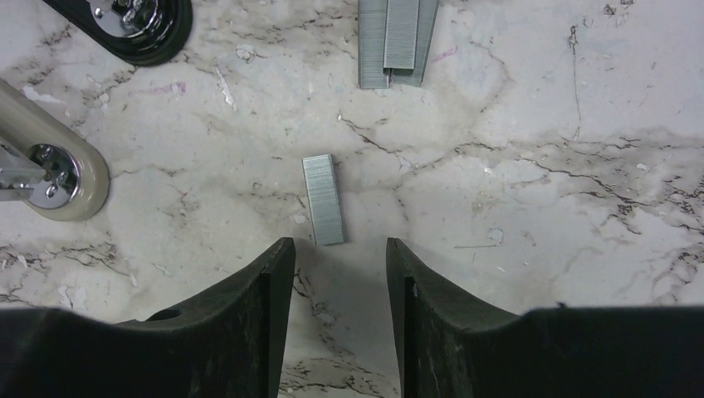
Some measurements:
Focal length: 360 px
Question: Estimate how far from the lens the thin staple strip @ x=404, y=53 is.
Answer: Maybe 14 cm.

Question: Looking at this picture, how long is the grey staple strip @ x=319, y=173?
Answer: It's 4 cm long.

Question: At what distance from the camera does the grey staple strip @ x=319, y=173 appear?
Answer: It's about 15 cm away.

